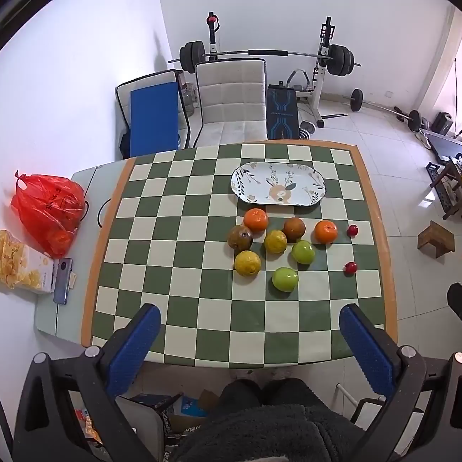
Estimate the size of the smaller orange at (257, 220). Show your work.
True size ≈ 6.4 cm
Opposite edges: (243, 220), (268, 220)
Apparent size = 268 − 243 = 25 px
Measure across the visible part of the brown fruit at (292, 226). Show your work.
True size ≈ 5.7 cm
Opposite edges: (288, 219), (299, 238)
Apparent size = √((299 − 288)² + (238 − 219)²) = 22 px
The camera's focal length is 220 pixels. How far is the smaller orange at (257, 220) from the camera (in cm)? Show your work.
Depth = focal length × true size / apparent size = 220 × 6.4 / 25 = 56.3 cm
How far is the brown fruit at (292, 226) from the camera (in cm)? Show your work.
Depth = focal length × true size / apparent size = 220 × 5.7 / 22 = 57.0 cm
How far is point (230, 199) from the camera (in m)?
0.631
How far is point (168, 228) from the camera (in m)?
0.600
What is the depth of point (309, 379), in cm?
104.2
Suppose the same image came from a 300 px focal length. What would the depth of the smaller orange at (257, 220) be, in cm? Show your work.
Depth = focal length × true size / apparent size = 300 × 6.4 / 25 = 76.8 cm
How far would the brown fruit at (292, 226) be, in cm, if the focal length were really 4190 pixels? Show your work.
Depth = focal length × true size / apparent size = 4190 × 5.7 / 22 = 1085.6 cm
